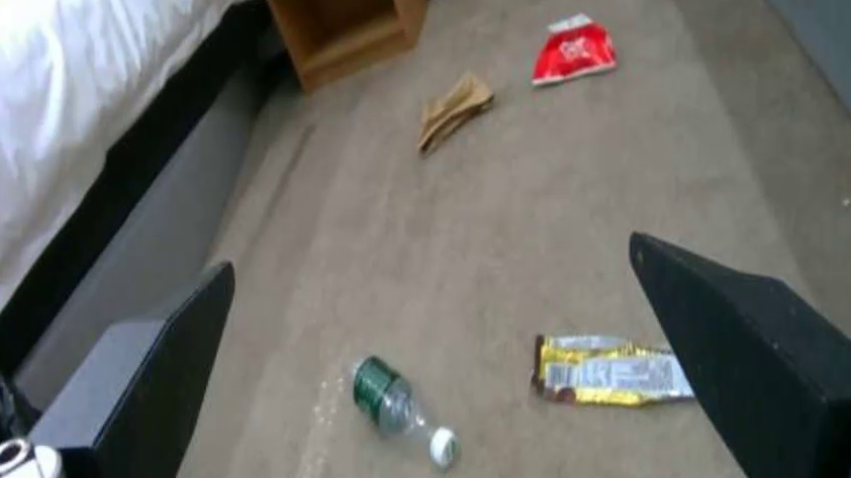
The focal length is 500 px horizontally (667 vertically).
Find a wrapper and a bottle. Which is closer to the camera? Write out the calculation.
Wrapper: pixel (612, 370), depth ≈ 57.6 cm
Bottle: pixel (397, 405), depth ≈ 63.4 cm
Compare the depths: 57.6 < 63.4
Closer: wrapper
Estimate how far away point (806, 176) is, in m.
0.636
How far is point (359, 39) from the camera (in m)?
1.574
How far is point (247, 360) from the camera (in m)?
0.896
